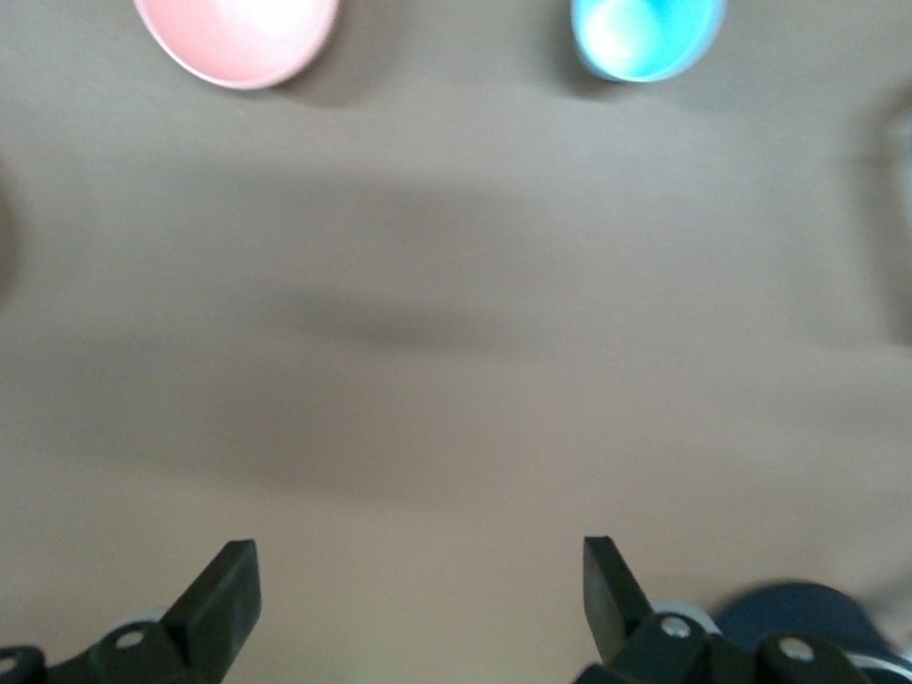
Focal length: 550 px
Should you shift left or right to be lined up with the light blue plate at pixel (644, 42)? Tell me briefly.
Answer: From what I can see, right.
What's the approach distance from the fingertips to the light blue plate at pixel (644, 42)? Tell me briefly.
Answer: Roughly 0.233 metres.
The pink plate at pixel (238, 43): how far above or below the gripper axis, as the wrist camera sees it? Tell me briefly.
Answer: 0.249 metres up in the tool frame.
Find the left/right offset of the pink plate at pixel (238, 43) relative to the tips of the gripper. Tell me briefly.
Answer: For the pink plate at pixel (238, 43): 0.147 metres left.
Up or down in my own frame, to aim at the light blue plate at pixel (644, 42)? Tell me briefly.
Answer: Up.
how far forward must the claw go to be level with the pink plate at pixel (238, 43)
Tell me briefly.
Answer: 0.264 metres from the fingertips.
